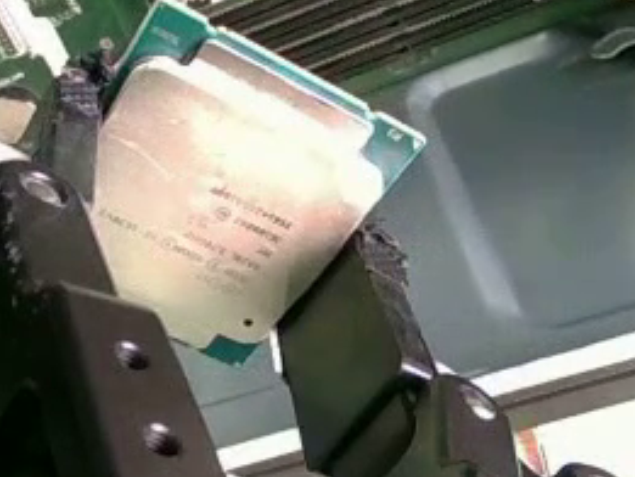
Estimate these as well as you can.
Operator: Is point <246, 79> nearer the camera than point <531, 103>, or is it the reverse? Answer in a sentence.
Robot: Comparing how far point <246, 79> and point <531, 103> are from the camera, the nearer is point <246, 79>.
Operator: Depth check: which is nearer the camera, point <81, 181> or point <482, 161>? Answer in a sentence.
Robot: Between point <81, 181> and point <482, 161>, the one more in the foreground is point <81, 181>.
Operator: Which is closer to the camera if you compare point <244, 422> and point <108, 37>? Answer in a sentence.
Robot: Checking point <244, 422> against point <108, 37>, the one with less depth is point <244, 422>.
